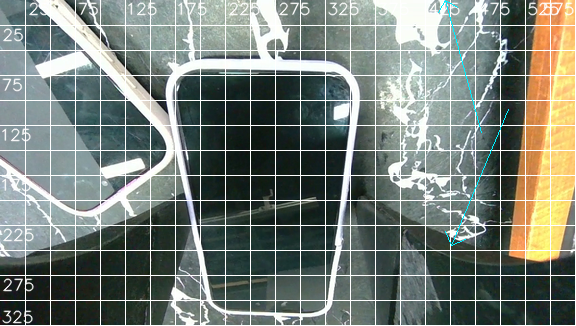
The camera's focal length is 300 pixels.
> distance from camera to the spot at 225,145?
The camera sees the spot at 225,145 at a depth of 4.9 in.
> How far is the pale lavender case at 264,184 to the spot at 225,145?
The pale lavender case at 264,184 and the spot at 225,145 sit about 1.0 in from each other.
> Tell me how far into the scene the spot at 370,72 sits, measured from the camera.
The spot at 370,72 has a depth from the camera of 4.7 in.
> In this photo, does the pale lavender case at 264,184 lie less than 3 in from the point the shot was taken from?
No.
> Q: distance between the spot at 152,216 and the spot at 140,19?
The straight-line distance between the spot at 152,216 and the spot at 140,19 is 2.9 in.
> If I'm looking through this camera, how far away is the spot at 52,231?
Judging by eye, the spot at 52,231 is 6.6 in from the camera.
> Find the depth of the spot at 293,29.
The distance between the camera and the spot at 293,29 comes out to 4.4 in.
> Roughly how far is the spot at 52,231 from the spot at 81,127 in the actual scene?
The spot at 52,231 and the spot at 81,127 are 3.4 in apart.
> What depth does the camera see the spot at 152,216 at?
Seen from the camera, the spot at 152,216 lies at a depth of 4.2 in.
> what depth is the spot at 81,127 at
The distance between the lens and the spot at 81,127 is 4.9 in.
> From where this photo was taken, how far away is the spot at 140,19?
Measured from the camera, the spot at 140,19 is 4.4 in away.
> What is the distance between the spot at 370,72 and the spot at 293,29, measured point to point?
The distance from the spot at 370,72 to the spot at 293,29 is 1.4 in.
